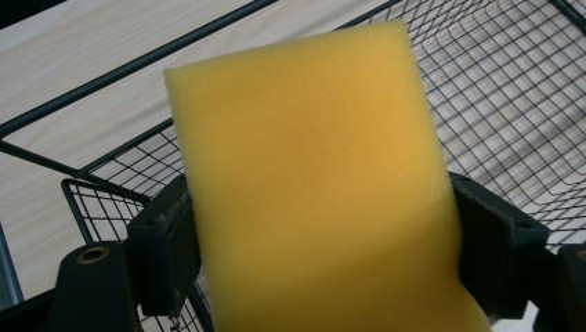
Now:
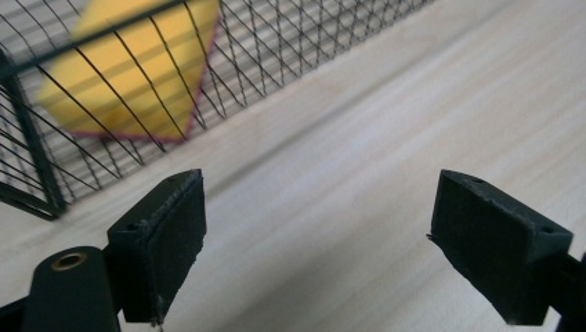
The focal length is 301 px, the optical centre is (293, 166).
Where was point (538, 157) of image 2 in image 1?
out of view
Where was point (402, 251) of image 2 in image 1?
out of view
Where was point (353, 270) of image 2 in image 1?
out of view
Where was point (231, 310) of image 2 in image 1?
out of view
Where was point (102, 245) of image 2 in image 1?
on the gripper
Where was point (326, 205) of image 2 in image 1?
out of view
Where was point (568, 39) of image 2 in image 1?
out of view
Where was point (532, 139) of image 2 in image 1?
out of view
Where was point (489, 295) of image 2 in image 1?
on the gripper
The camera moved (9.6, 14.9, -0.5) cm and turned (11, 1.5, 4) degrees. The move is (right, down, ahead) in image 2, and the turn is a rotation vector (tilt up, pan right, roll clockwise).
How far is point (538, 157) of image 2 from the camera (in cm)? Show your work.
Match in image 1: out of view, so can't triangulate
Depth by eye ≈ 16.4 cm
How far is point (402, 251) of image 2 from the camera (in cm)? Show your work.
Match in image 1: out of view, so can't triangulate
Depth by eye ≈ 14.5 cm
